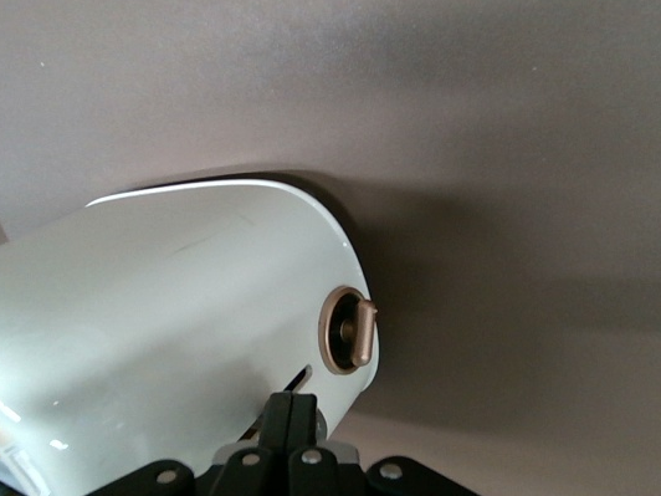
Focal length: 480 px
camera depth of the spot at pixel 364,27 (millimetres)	196
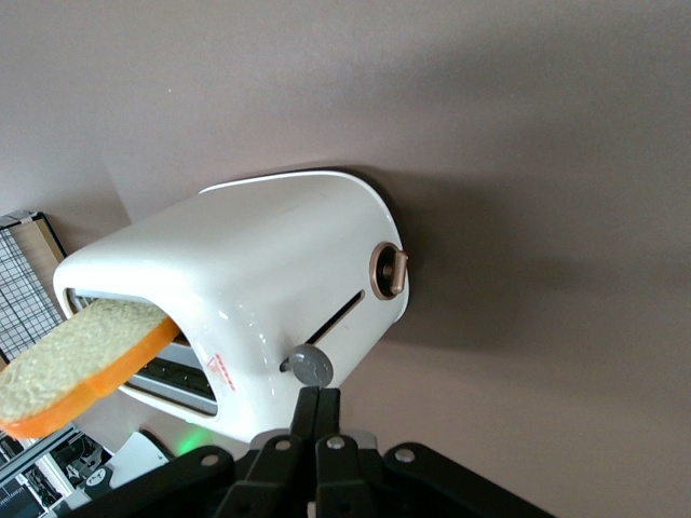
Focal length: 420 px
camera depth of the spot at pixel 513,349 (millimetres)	306
